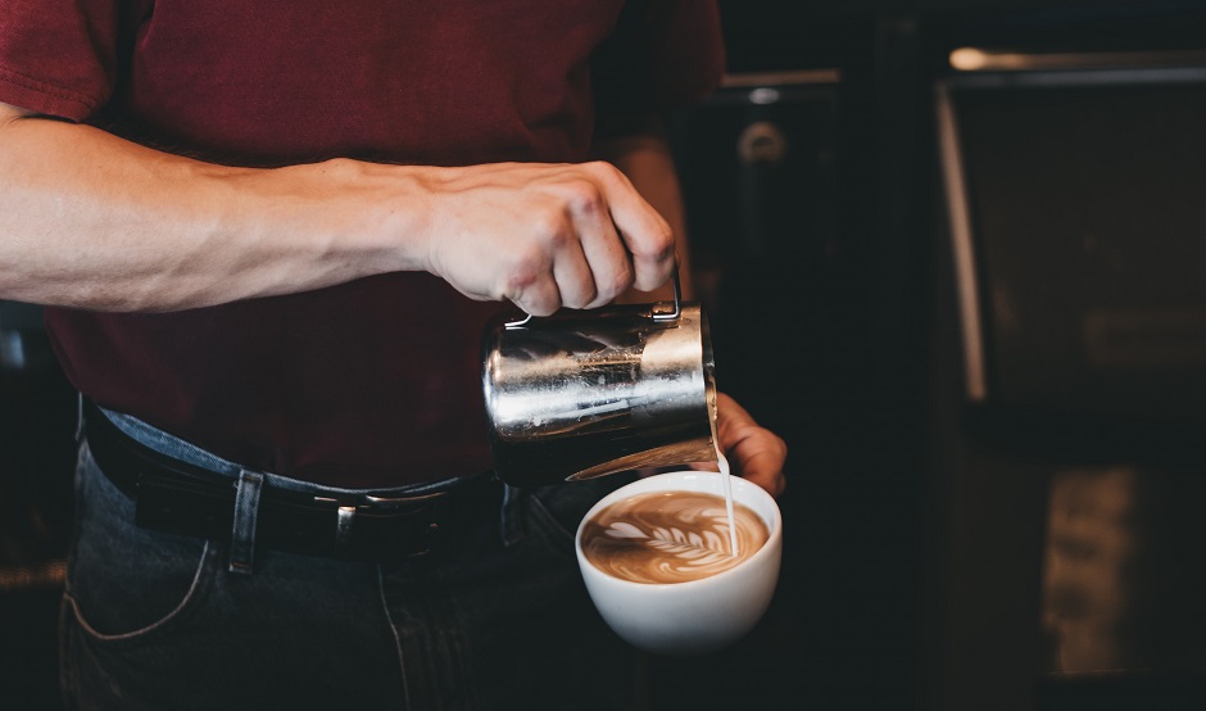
Does the white ceramic cup at pixel (x=690, y=599) measure less than 180 millimetres from side to side?
Yes
For my lab report, what is the width of the stainless steel milk pitcher at pixel (x=599, y=390)? Reply in plain English.
83 millimetres wide.
Okay, and how long is the belt buckle at pixel (x=382, y=520)? Reply in plain English.
58 millimetres.
How wide is the belt loop at pixel (x=245, y=521), so I know how far to open the claw? Reply in plain English.
I'd estimate 11 millimetres.
What would the belt loop at pixel (x=245, y=521) measure tip to tip? Reply in plain English.
56 millimetres.
